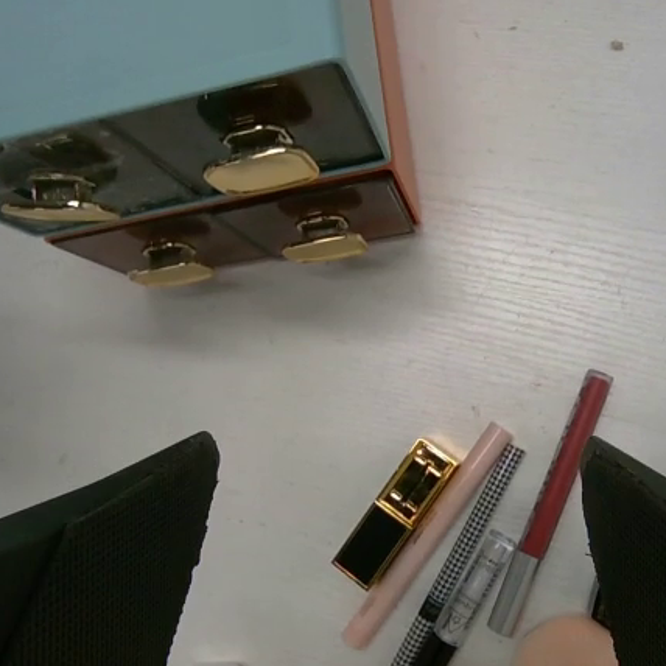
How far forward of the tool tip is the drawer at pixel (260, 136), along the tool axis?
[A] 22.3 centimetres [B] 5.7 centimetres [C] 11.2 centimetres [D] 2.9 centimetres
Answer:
C
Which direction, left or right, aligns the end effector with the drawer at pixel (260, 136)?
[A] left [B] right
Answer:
A
